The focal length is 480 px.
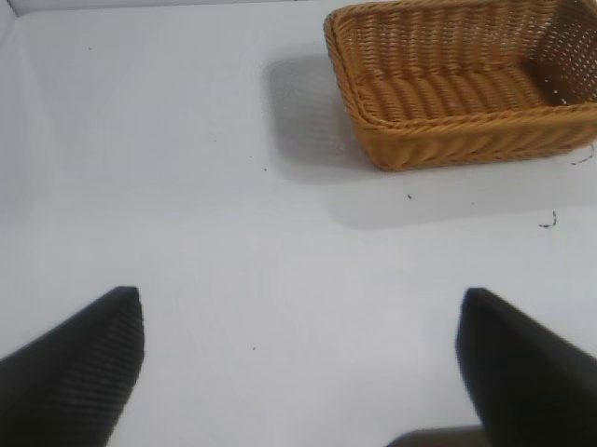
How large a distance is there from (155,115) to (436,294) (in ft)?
1.051

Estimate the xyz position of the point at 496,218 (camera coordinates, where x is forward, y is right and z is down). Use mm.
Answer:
(406, 161, 6)

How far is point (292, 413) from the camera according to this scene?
0.314m

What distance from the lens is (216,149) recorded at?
1.498 ft

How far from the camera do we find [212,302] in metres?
0.361

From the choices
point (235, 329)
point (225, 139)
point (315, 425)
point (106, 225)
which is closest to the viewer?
point (315, 425)

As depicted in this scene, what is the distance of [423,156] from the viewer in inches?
16.12

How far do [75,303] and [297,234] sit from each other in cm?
17.6

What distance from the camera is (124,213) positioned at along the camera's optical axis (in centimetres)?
41.2

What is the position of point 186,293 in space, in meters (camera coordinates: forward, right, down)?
(0.366, -0.090, 0.063)

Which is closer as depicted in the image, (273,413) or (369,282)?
(273,413)

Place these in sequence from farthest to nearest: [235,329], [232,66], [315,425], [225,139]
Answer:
[232,66], [225,139], [235,329], [315,425]

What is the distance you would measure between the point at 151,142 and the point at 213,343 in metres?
0.216

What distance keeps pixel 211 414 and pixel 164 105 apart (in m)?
0.311

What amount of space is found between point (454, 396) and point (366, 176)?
0.196m

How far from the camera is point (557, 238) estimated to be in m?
0.395

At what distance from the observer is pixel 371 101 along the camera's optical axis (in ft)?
1.574

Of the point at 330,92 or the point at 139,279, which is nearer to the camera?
the point at 139,279

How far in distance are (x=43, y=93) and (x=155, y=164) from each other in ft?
0.551

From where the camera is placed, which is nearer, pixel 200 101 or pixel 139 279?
pixel 139 279

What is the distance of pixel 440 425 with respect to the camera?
0.310 m

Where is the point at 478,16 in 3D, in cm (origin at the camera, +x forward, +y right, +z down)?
(48.2, 17.2, -19.4)

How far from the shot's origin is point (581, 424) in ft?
0.246
